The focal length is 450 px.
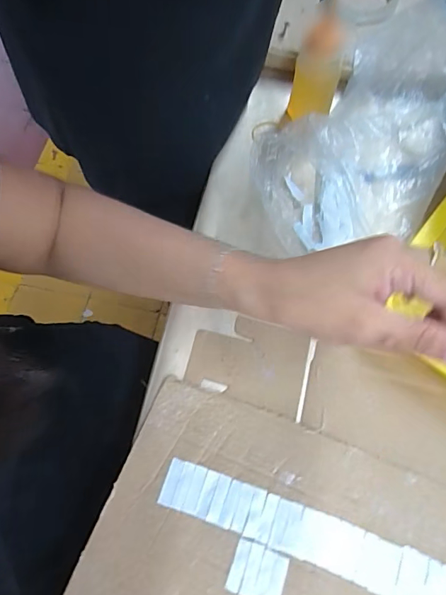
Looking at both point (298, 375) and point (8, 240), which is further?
point (298, 375)

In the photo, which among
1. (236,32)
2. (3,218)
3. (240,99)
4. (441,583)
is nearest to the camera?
(3,218)

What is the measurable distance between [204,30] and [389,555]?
1.486ft

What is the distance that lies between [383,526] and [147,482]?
0.641 feet

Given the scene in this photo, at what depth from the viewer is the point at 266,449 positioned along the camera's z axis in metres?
0.392

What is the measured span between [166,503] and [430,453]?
0.749ft

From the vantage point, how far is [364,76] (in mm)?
506

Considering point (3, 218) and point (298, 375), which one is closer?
point (3, 218)

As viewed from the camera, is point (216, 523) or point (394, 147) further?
point (394, 147)

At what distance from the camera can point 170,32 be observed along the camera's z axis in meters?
0.351

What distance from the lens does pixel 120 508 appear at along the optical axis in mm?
374

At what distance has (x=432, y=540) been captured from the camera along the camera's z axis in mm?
367

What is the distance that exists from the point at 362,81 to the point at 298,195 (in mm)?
161

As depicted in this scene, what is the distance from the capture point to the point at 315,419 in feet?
1.314

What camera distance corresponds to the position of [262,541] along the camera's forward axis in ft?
1.201

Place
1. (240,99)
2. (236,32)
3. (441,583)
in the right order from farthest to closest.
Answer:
(240,99)
(236,32)
(441,583)

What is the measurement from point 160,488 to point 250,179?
32.1 centimetres

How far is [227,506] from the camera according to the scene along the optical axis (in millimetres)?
376

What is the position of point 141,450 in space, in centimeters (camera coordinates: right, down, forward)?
(-7.0, 13.0, 39.0)

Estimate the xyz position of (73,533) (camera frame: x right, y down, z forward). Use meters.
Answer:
(-0.153, 0.241, 0.474)

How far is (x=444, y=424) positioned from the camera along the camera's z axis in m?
0.398

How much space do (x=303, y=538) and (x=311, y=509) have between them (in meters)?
0.022

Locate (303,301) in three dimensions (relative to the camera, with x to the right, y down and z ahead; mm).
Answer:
(44, 1, 243)
